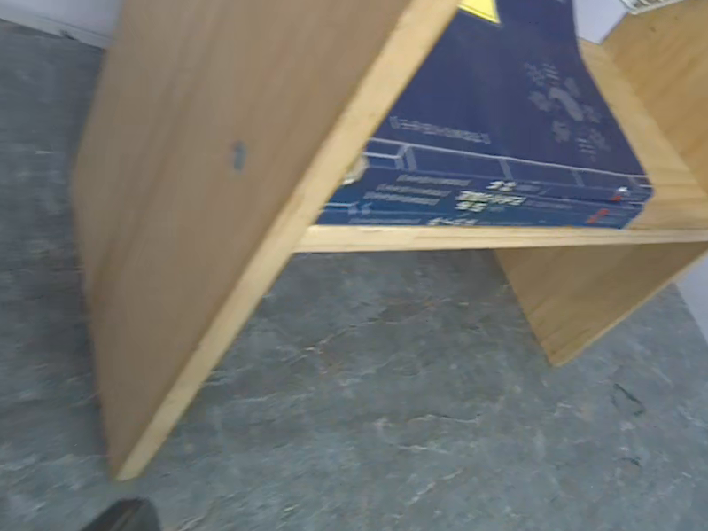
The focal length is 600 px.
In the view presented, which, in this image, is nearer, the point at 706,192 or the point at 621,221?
the point at 621,221

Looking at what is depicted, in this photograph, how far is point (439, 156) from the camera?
0.678ft

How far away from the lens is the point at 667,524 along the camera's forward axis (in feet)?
1.740

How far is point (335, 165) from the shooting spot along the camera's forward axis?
0.186 m

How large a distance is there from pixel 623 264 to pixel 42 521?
0.435 meters

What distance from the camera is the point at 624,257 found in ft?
1.634

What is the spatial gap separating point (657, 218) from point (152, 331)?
0.988 ft

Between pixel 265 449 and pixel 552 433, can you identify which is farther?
pixel 552 433

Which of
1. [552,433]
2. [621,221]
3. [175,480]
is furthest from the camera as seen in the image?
[552,433]

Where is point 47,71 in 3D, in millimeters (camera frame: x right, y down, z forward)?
(-228, -141, 479)

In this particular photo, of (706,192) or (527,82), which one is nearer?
(527,82)

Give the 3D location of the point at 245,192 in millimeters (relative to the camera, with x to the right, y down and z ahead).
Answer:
(-37, -26, 221)

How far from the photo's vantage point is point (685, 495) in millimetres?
564

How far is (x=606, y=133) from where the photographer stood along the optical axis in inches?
11.41

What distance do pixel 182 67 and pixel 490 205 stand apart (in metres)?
0.149

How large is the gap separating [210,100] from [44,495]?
8.33 inches

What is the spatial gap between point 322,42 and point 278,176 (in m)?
0.045

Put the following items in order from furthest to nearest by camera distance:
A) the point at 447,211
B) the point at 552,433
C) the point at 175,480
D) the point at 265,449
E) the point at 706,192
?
the point at 552,433 > the point at 706,192 > the point at 265,449 > the point at 175,480 > the point at 447,211

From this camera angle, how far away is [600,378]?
60.0cm

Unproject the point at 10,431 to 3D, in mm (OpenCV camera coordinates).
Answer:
(-171, 76, 345)

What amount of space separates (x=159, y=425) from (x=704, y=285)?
756 mm

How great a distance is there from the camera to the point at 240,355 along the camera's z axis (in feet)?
1.399

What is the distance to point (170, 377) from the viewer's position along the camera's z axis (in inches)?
11.04
